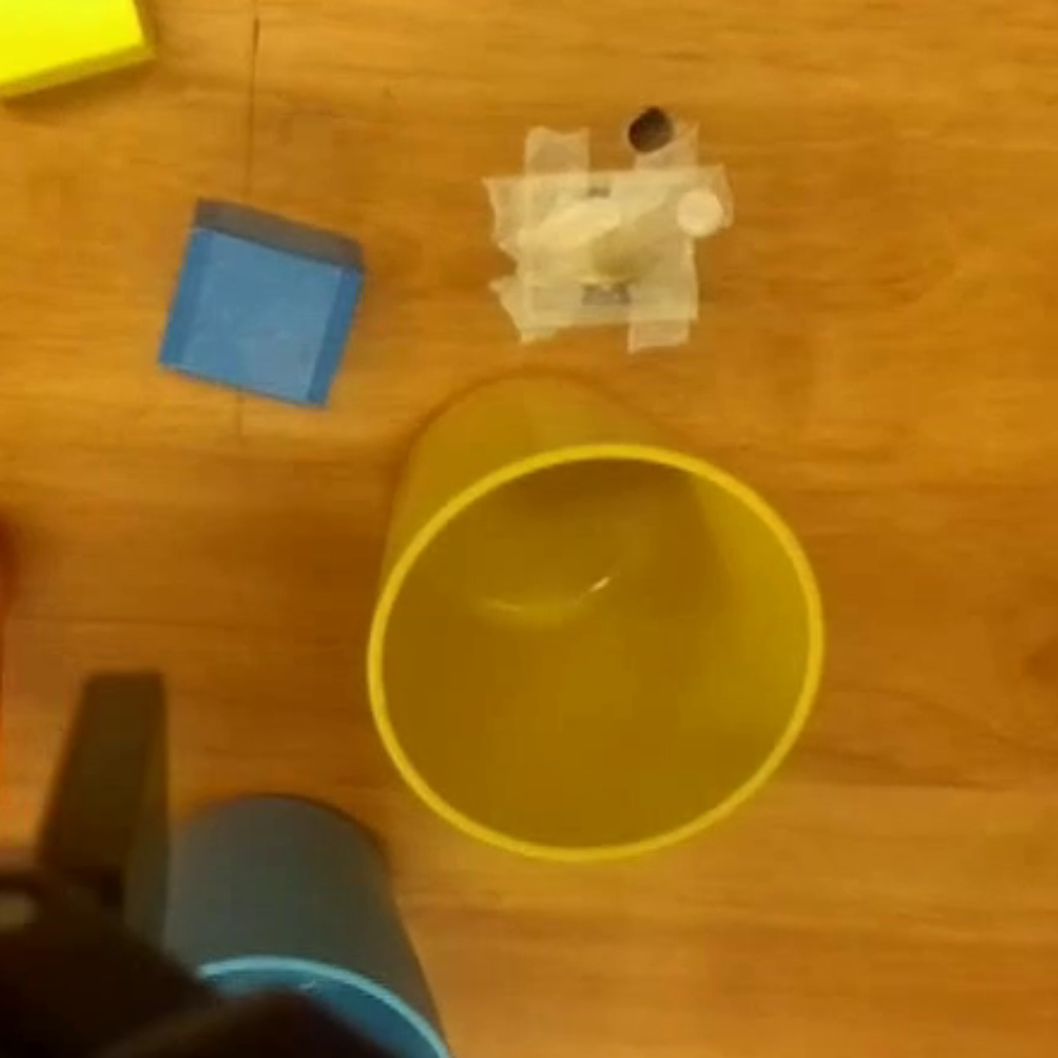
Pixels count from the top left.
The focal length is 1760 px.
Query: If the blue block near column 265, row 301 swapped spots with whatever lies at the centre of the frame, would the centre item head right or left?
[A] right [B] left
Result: [B]
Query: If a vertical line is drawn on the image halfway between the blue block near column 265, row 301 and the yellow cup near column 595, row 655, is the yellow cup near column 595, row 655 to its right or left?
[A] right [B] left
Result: [A]
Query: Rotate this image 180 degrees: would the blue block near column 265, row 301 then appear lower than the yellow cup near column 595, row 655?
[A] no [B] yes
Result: [B]
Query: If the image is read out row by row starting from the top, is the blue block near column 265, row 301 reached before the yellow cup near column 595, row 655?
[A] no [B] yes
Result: [B]
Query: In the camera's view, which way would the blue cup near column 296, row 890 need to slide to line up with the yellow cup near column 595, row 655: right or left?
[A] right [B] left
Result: [A]
